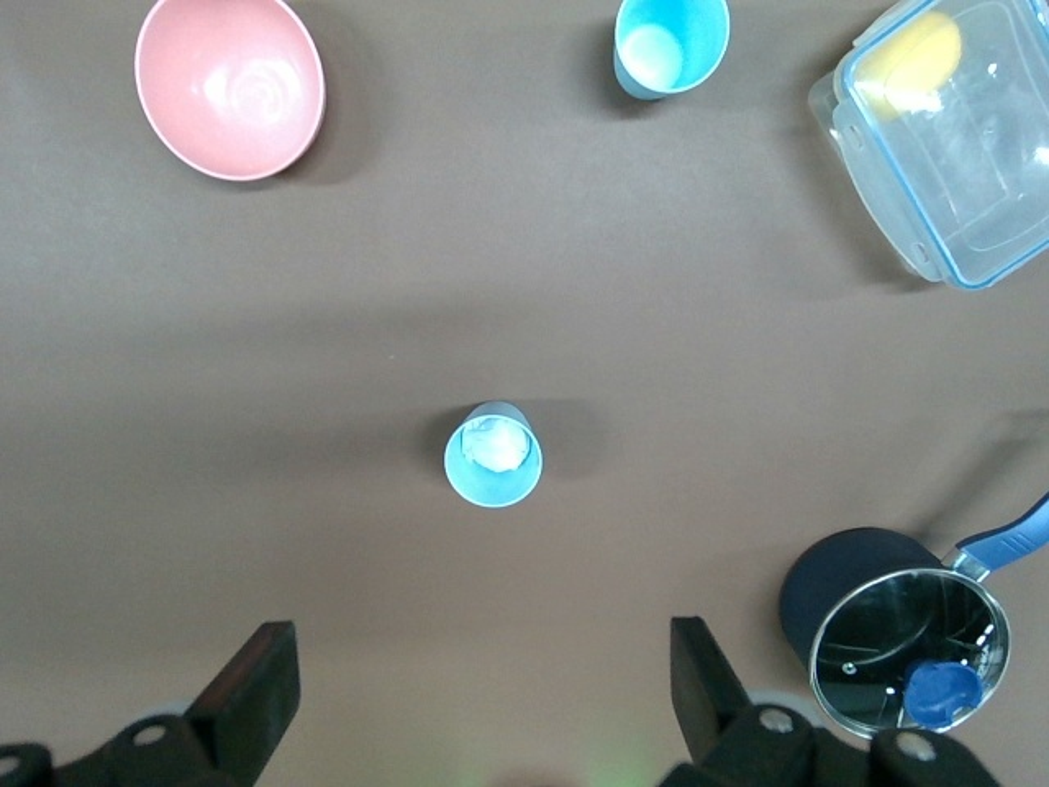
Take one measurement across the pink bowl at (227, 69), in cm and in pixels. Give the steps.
True size ≈ 13.4 cm
Edge pixels: (138, 90), (323, 90)
Size in the image = 323 - 138 = 185 px
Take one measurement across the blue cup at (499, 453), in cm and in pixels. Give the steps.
True size ≈ 8.4 cm
Edge pixels: (449, 480), (533, 435)
Size in the image = sqrt((533 - 449)^2 + (480 - 435)^2) = 95 px
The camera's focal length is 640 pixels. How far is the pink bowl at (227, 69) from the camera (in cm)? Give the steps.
Distance from the camera = focal length * true size / size in the image = 640 * 13.4 / 185 = 46.4 cm
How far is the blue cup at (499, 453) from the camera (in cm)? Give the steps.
Distance from the camera = focal length * true size / size in the image = 640 * 8.4 / 95 = 56.6 cm
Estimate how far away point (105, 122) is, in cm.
51.2
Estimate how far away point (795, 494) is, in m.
0.59
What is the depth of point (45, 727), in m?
0.67
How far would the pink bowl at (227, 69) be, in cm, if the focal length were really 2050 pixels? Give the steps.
Distance from the camera = focal length * true size / size in the image = 2050 * 13.4 / 185 = 148.5 cm
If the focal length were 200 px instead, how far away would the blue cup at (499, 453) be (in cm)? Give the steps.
Distance from the camera = focal length * true size / size in the image = 200 * 8.4 / 95 = 17.7 cm
